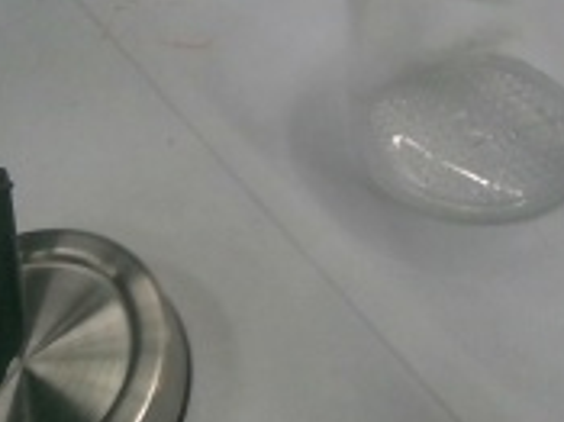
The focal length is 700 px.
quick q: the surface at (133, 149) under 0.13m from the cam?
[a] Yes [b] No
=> [b]
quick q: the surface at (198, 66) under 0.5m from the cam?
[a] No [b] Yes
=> [b]
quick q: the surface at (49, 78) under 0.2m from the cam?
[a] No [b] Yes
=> [a]
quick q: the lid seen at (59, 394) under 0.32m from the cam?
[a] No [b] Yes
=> [b]
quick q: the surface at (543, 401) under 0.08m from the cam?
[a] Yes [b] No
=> [b]
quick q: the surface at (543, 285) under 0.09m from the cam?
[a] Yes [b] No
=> [b]
